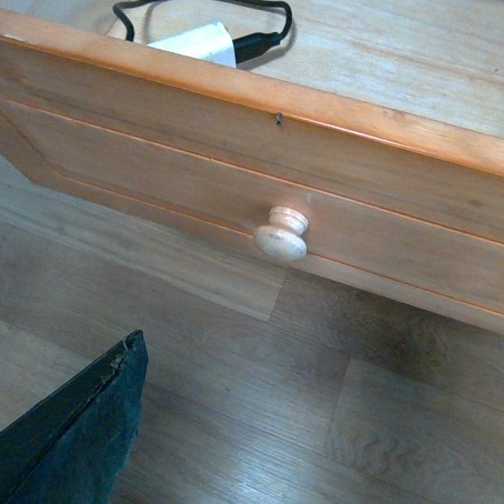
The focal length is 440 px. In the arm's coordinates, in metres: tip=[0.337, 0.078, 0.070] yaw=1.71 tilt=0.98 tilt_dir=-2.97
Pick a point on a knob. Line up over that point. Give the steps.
Knob: at (282, 234)
Where the gripper would land: (304, 434)
Offset right in the picture ≈ -0.012 m
Offset up in the picture ≈ 0.063 m
Picture right, in the arm's axes = (cos(yaw), sin(yaw)) = (cos(1.71), sin(1.71)) = (-0.139, 0.990)
Picture up, in the arm's axes = (-sin(yaw), cos(yaw)) = (-0.990, -0.139)
Move = offset right × picture right + offset up × picture up = -0.012 × (-0.139, 0.990) + 0.063 × (-0.990, -0.139) = (-0.061, -0.021) m
New position = tip + move = (0.337, 0.078) + (-0.061, -0.021) = (0.276, 0.057) m
Length of the move = √((-0.061)² + (-0.021)²) = 0.065 m
Already lined up (within 0.02 m)? 0.065 ≥ 0.02, so no
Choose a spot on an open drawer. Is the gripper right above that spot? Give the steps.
Open drawer: at (395, 209)
Where the gripper would land: (304, 434)
Offset right in the picture ≈ 0.032 m
Offset up in the picture ≈ 0.063 m
Picture right, in the arm's axes = (cos(yaw), sin(yaw)) = (cos(1.71), sin(1.71)) = (-0.139, 0.990)
Picture up, in the arm's axes = (-sin(yaw), cos(yaw)) = (-0.990, -0.139)
Move = offset right × picture right + offset up × picture up = 0.032 × (-0.139, 0.990) + 0.063 × (-0.990, -0.139) = (-0.067, 0.023) m
New position = tip + move = (0.337, 0.078) + (-0.067, 0.023) = (0.270, 0.101) m
Length of the move = √((-0.067)² + 0.023²) = 0.071 m
Lined up (within 0.02 m)? 0.071 ≥ 0.02, so no
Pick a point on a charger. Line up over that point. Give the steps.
Charger: at (198, 43)
Where the gripper would land: (304, 434)
Offset right in the picture ≈ -0.063 m
Offset up in the picture ≈ 0.187 m
Picture right, in the arm's axes = (cos(yaw), sin(yaw)) = (cos(1.71), sin(1.71)) = (-0.139, 0.990)
Picture up, in the arm's axes = (-sin(yaw), cos(yaw)) = (-0.990, -0.139)
Move = offset right × picture right + offset up × picture up = -0.063 × (-0.139, 0.990) + 0.187 × (-0.990, -0.139) = (-0.176, -0.088) m
New position = tip + move = (0.337, 0.078) + (-0.176, -0.088) = (0.161, -0.010) m
Length of the move = √((-0.176)² + (-0.088)²) = 0.197 m
Already lined up (within 0.02 m)? 0.197 ≥ 0.02, so no
